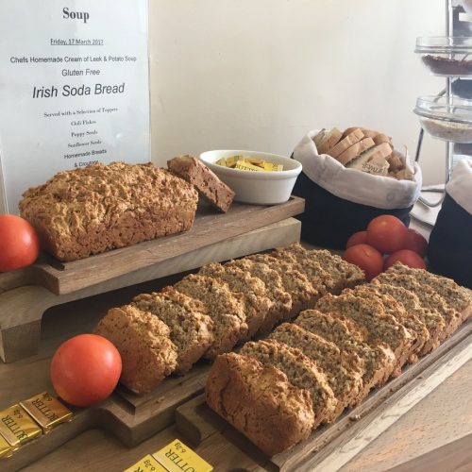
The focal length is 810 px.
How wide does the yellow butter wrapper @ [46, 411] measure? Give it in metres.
0.027 metres wide.

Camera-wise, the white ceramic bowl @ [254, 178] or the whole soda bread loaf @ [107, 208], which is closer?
The whole soda bread loaf is closer to the camera.

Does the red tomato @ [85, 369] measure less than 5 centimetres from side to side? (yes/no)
No.

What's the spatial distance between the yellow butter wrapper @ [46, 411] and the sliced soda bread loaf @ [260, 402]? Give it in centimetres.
roughly 18.6 centimetres

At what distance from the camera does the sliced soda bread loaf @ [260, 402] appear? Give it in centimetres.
Somewhere near 67.9 centimetres.

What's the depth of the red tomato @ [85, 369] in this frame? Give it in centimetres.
The camera is 69.0 centimetres from the red tomato @ [85, 369].

